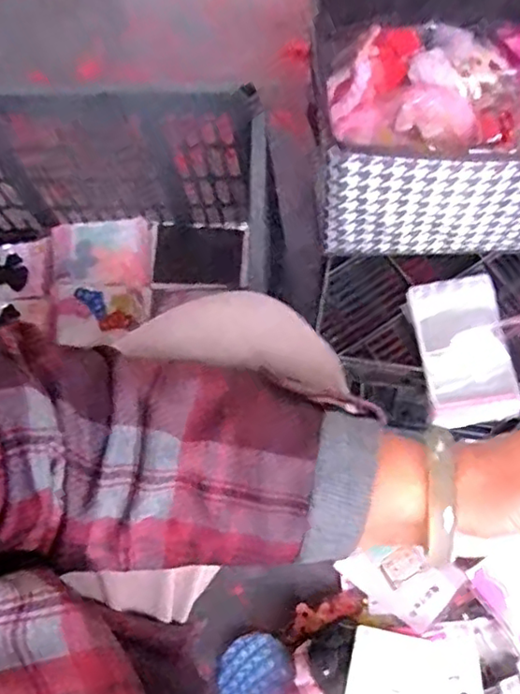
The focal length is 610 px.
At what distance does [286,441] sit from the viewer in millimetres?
291

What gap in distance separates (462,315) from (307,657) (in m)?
0.432

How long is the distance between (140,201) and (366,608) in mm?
631

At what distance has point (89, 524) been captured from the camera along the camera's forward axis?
29.2cm

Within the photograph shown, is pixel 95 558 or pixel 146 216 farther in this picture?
pixel 146 216

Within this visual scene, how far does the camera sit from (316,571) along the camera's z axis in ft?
2.492

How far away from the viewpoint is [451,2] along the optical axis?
0.779 metres

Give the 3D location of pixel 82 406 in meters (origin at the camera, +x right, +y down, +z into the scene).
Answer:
(-0.081, 0.031, 0.300)

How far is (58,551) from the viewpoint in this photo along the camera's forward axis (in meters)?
0.303

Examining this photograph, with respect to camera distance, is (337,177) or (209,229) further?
(209,229)

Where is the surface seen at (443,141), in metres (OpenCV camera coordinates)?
(0.205, -0.219, 0.686)

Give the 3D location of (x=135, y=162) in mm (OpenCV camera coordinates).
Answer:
(-154, -230, 874)

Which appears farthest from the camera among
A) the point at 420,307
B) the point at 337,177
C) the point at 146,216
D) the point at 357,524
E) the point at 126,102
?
the point at 146,216

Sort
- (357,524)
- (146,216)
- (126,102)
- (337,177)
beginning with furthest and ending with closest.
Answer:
(146,216)
(126,102)
(337,177)
(357,524)

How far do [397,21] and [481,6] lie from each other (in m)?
0.109

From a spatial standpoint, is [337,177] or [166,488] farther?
[337,177]

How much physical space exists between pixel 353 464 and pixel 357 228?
0.422m

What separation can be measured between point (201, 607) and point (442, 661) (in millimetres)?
322

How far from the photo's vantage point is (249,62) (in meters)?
1.125

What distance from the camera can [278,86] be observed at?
1.137 m

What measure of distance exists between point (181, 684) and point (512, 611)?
215 millimetres

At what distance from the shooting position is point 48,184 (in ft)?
3.005

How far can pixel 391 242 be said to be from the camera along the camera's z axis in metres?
0.680
